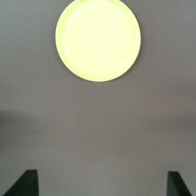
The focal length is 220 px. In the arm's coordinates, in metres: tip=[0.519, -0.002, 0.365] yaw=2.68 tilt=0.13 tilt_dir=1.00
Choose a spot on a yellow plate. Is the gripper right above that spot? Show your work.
Yellow plate: at (98, 37)
Where the gripper would land: (115, 84)
Gap right in the image ≈ -0.037 m
Gap up in the image ≈ 0.108 m
Image right, in the arm's axes = (cos(yaw), sin(yaw)) = (cos(2.68), sin(2.68)) = (-0.895, 0.445)
Image up, in the arm's axes = (-sin(yaw), cos(yaw)) = (-0.445, -0.895)
Move = gap right × image right + gap up × image up = -0.037 × (-0.895, 0.445) + 0.108 × (-0.445, -0.895) = (-0.015, -0.113) m
New position = tip + move = (0.519, -0.002) + (-0.015, -0.113) = (0.504, -0.115) m
Distance to move = √((-0.015)² + (-0.113)²) = 0.114 m
Lined up (within 0.02 m)? 0.114 ≥ 0.02, so no
